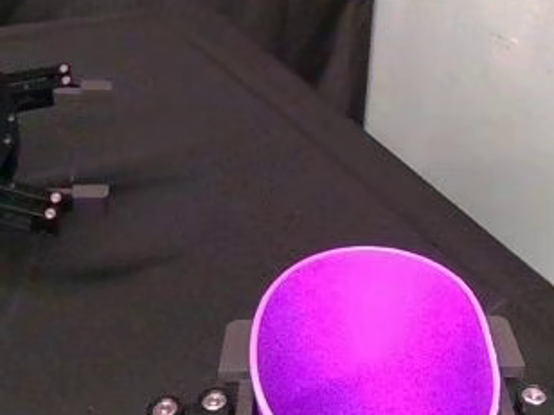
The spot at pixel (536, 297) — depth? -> The camera is separated from the spot at pixel (536, 297) by 46.7 cm.
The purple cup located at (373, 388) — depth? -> The camera is separated from the purple cup located at (373, 388) by 17.7 cm.
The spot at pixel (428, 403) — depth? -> The camera is separated from the spot at pixel (428, 403) by 17.1 cm.
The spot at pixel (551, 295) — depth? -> The camera is separated from the spot at pixel (551, 295) by 46.9 cm.
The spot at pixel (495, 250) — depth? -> The camera is separated from the spot at pixel (495, 250) by 50.6 cm.
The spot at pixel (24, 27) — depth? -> The camera is separated from the spot at pixel (24, 27) by 79.5 cm.
